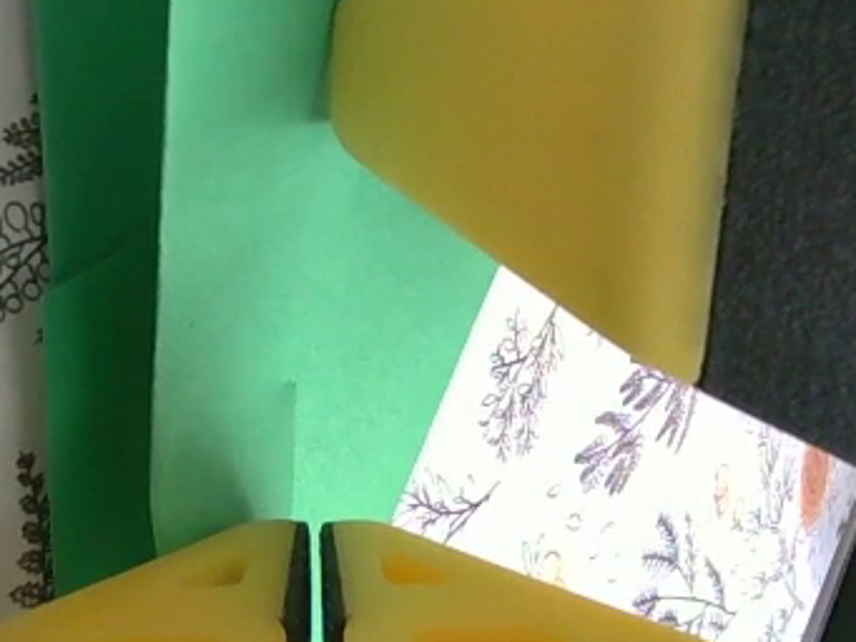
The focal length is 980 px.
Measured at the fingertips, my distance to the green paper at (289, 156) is 40mm.
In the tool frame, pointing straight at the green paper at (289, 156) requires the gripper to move up.
